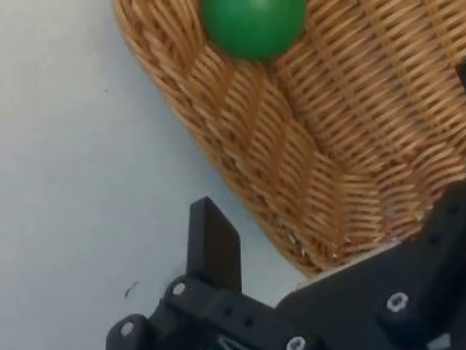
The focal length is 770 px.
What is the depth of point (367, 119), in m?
0.373
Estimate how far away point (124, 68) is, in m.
0.378
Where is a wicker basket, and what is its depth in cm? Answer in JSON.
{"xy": [372, 163], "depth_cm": 38.7}
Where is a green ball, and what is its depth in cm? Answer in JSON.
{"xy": [252, 3], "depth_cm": 31.3}
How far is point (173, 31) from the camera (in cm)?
30.9
